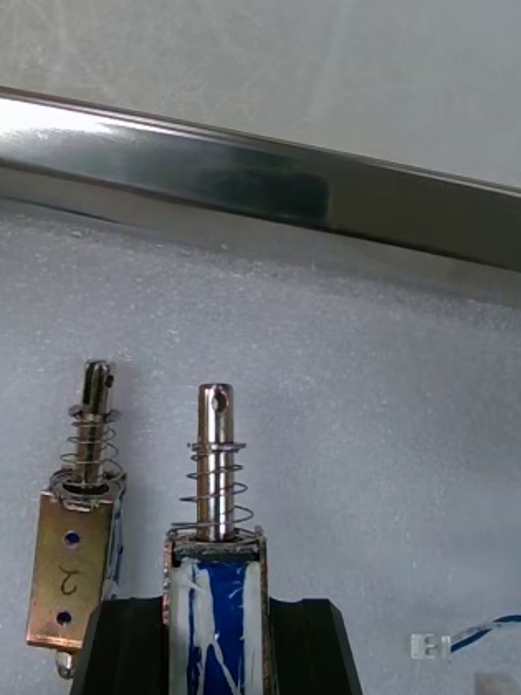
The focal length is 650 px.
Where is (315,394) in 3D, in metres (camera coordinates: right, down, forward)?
(0.011, 0.009, 0.130)

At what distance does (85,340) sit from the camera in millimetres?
127

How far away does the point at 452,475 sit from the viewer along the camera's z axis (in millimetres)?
134

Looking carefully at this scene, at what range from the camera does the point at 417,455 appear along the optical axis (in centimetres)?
13.3

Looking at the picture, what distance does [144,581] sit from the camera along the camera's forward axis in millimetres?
136

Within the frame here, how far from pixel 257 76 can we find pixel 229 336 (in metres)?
0.051

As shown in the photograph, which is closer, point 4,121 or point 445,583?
point 4,121

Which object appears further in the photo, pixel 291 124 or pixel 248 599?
pixel 291 124

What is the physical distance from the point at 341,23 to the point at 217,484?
0.089m

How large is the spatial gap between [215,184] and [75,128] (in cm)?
2.3

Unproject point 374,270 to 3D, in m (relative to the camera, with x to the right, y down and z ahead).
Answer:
(0.022, -0.015, 0.126)

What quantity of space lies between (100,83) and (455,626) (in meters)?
0.131

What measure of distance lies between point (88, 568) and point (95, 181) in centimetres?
6.9

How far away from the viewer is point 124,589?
0.446 ft

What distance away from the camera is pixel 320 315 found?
0.128m

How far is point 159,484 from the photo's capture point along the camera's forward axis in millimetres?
132

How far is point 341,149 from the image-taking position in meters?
0.127

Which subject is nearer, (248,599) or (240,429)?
(248,599)

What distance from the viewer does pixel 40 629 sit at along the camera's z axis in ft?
0.384

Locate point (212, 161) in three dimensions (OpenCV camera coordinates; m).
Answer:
(-0.007, -0.028, 0.096)

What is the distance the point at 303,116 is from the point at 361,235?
0.040 m
